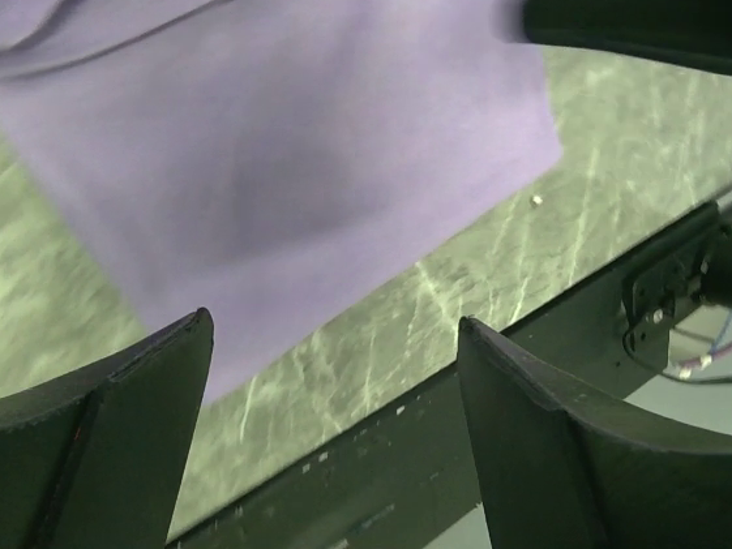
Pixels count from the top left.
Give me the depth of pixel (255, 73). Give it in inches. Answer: Roughly 8.2 inches.
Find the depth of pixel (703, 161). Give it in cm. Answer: Close to 38.9 centimetres.
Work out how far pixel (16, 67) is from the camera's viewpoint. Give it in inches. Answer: Estimated at 6.6 inches.
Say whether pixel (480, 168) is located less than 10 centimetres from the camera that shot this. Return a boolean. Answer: False
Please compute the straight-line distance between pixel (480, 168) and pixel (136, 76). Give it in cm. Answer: Just about 17.8 centimetres.
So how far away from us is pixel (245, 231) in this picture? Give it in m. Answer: 0.227 metres, roughly.
